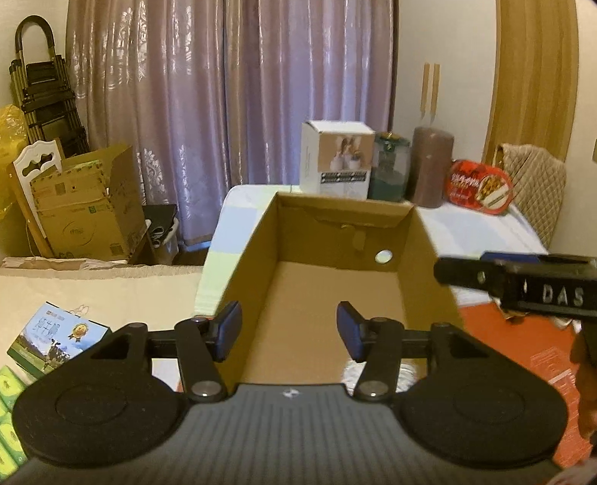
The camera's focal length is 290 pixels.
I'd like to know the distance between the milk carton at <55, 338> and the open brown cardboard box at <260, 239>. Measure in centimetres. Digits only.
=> 55.7
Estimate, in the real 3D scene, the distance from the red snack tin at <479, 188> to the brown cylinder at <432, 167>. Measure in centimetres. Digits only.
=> 17.2
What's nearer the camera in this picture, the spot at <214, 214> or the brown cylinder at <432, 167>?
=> brown cylinder at <432, 167>
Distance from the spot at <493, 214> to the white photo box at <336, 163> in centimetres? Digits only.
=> 47.3
